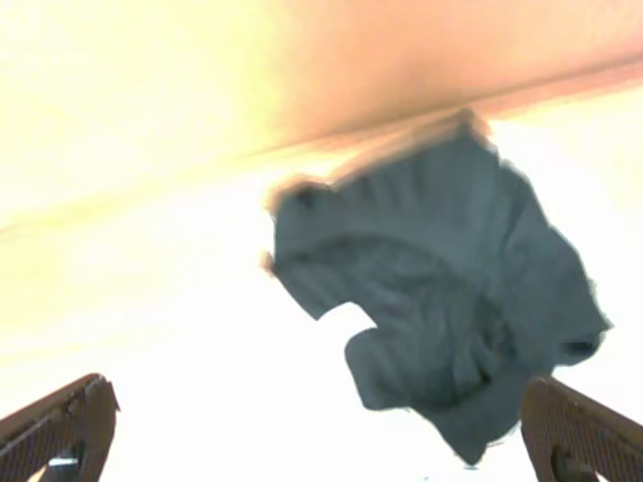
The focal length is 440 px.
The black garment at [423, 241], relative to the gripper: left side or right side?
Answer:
The black garment at [423, 241]? right.
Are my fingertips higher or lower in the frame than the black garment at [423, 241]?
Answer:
The fingertips are lower in the frame.
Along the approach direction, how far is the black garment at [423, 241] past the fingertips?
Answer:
Around 18.8 cm to go.
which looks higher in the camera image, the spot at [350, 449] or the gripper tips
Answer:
The gripper tips are higher in the camera image.
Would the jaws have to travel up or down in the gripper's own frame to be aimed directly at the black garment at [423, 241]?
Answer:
Go down.
